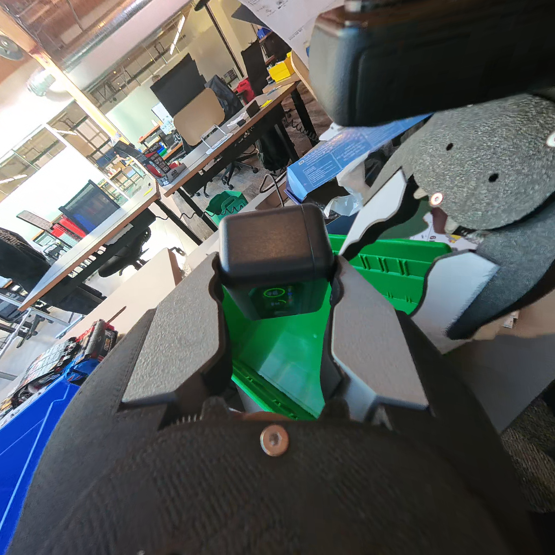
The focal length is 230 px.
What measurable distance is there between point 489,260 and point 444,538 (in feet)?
0.333

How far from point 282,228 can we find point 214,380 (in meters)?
0.080

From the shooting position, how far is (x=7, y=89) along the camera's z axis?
465.9cm

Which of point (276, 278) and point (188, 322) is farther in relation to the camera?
point (276, 278)

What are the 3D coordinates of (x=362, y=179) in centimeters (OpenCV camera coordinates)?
(12.5, -14.4, 34.1)

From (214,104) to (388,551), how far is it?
79.58 inches

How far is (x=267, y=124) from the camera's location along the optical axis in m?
1.734

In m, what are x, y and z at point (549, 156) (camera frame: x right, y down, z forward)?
(0.094, -0.042, 0.081)

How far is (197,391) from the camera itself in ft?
0.217

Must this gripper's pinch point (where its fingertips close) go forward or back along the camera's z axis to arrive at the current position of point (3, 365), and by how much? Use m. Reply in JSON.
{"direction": "forward", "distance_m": 3.349}

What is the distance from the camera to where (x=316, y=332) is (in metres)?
0.345

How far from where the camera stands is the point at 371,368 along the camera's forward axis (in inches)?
2.70

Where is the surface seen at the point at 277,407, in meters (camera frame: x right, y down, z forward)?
(0.000, 0.121, 0.217)

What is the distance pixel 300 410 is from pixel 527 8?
306 millimetres

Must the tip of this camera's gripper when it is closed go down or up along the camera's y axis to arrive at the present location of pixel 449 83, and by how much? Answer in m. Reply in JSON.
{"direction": "up", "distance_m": 0.037}

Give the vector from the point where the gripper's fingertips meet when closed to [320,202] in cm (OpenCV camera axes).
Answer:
(8.6, -13.6, 31.7)

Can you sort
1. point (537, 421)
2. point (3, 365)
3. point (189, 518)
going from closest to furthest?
point (189, 518), point (537, 421), point (3, 365)

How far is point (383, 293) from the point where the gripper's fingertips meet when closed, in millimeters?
229

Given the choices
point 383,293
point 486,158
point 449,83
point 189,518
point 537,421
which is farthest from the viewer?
point 537,421

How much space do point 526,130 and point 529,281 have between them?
57 mm

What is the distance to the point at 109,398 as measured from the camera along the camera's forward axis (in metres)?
0.061

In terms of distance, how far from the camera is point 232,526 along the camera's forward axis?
0.039 m

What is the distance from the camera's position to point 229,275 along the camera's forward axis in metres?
0.115

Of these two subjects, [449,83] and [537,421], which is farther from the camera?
[537,421]

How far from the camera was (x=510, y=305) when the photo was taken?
0.093 meters

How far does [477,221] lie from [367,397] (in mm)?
93

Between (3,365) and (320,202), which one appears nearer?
(320,202)
